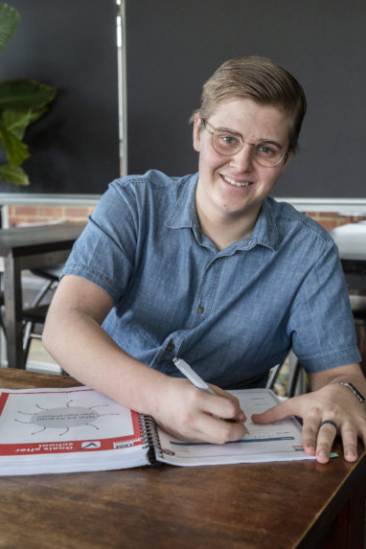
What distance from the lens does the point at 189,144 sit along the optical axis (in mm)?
3301

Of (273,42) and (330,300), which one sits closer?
(330,300)

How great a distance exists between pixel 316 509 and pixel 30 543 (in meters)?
0.30

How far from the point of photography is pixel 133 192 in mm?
1310

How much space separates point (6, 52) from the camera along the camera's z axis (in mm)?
3722

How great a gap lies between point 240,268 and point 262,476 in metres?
0.60

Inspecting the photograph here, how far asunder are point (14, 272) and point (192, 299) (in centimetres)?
126

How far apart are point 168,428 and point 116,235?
20.2 inches

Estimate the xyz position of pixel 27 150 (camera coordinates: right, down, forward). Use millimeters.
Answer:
(-936, -743, 3584)

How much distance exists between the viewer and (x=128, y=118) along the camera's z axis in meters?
3.42

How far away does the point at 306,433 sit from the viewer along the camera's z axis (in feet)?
2.71

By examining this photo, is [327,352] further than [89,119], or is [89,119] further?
[89,119]

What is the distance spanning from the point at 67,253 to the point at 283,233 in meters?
1.52

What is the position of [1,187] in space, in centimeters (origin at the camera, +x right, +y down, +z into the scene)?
(-116, -56, 382)

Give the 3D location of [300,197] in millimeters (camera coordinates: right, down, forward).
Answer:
(601, -393, 3048)

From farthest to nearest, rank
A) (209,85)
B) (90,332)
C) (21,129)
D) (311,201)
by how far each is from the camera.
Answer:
(21,129) → (311,201) → (209,85) → (90,332)

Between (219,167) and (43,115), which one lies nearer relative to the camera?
(219,167)

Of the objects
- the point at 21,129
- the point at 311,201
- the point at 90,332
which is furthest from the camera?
the point at 21,129

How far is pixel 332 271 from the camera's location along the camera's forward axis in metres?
1.25

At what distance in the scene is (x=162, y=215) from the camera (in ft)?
4.26

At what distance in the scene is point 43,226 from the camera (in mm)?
3329

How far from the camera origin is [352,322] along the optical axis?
1.22m

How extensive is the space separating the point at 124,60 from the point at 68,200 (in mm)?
881
